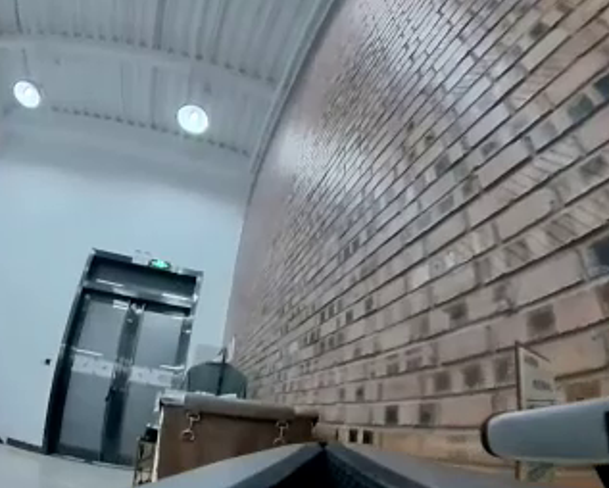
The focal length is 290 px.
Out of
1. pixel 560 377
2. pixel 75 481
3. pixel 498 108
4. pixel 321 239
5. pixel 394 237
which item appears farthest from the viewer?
pixel 75 481

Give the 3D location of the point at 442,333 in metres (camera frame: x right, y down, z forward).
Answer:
(0.278, 0.171, 0.523)

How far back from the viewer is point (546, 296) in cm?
35.3

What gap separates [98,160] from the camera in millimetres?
4544

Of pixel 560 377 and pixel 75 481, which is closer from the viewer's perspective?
pixel 560 377

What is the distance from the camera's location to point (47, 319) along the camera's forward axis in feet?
10.561

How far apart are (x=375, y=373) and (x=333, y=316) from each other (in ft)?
1.132

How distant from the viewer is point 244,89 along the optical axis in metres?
4.456

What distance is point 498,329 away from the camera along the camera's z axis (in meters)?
0.410

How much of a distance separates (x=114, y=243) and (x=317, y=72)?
369.3cm

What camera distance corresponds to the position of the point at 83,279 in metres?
3.678

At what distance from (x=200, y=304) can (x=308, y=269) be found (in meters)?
3.388

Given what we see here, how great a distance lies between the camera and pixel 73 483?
189.1 cm

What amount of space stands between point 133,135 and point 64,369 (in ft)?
13.570

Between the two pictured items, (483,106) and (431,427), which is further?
(483,106)

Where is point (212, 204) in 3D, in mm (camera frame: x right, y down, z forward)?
(-1611, -721, 5088)

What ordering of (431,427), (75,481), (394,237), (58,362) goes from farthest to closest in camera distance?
(58,362)
(75,481)
(394,237)
(431,427)

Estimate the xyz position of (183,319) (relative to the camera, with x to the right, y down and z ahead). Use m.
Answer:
(-1.842, 1.092, 4.096)

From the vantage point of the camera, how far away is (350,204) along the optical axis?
3.718 ft

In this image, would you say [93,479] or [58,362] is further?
[58,362]

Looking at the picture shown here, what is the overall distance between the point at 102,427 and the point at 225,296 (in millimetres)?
2641

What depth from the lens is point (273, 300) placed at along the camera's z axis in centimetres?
183.2

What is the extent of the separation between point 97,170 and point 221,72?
2592 millimetres
